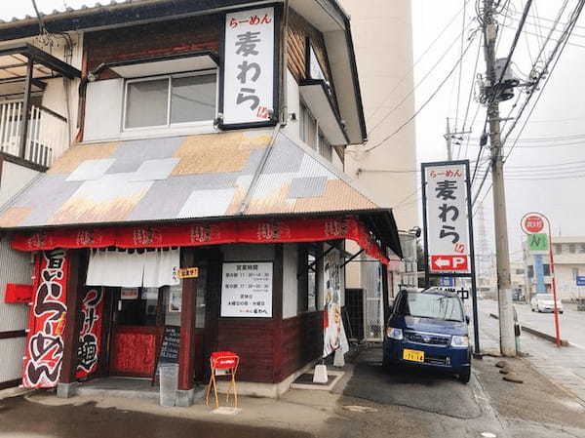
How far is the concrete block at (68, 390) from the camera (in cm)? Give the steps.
Edge pixels: (55, 390), (77, 390)
Real size ≈ 37.9 cm
Apparent size = 77 - 55 = 22 px
Focal length ≈ 440 px
Distance from the camera = focal length × real size / apparent size = 440 × 37.9 / 22 = 758.0 cm
